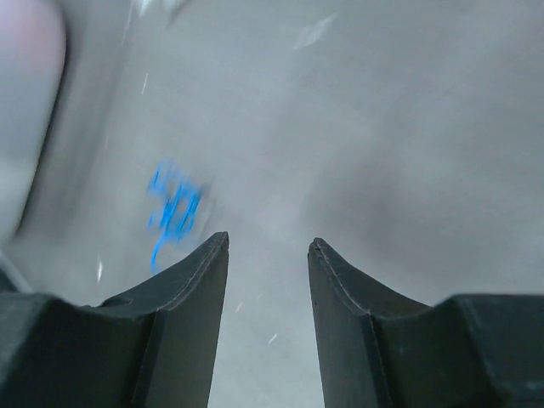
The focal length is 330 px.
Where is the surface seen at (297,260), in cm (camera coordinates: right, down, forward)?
(1.6, 3.9, 23.1)

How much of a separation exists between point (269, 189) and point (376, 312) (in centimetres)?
17.7

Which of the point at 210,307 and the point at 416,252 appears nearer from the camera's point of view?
the point at 210,307

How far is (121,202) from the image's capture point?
31.4 cm

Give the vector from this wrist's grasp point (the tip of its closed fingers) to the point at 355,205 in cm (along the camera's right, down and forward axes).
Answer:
(5.5, -1.7, 6.2)

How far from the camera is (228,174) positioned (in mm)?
255

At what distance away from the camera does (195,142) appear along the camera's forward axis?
269 millimetres

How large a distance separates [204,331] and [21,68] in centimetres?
34.1

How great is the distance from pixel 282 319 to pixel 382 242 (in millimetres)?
90

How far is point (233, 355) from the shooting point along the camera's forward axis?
0.26 meters

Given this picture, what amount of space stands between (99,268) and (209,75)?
21.9 cm

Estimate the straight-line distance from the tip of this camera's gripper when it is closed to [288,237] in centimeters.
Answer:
8.5

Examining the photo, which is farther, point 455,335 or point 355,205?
point 355,205

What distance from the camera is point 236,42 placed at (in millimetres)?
249

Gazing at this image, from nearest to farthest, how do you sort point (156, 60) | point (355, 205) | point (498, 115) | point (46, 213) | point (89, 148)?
point (498, 115) < point (355, 205) < point (156, 60) < point (89, 148) < point (46, 213)

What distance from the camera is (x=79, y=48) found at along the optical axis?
1.105 ft

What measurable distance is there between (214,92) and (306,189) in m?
0.11

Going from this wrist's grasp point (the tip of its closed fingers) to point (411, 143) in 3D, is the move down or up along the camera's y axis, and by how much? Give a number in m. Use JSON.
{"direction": "up", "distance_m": 0.053}

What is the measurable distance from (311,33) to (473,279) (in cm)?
18.1

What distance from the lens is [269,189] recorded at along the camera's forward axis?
0.785 feet

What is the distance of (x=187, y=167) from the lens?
27.4 centimetres

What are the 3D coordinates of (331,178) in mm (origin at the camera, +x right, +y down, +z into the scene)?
(38, -16, 218)

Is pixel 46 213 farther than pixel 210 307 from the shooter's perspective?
Yes

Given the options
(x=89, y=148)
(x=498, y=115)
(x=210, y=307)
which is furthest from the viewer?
(x=89, y=148)

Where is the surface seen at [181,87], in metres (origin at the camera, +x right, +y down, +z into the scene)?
(-0.076, -0.097, 0.275)

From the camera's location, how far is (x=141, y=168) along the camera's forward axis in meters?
0.30

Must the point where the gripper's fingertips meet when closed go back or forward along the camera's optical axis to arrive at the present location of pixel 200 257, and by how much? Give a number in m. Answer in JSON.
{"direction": "back", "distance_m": 0.037}
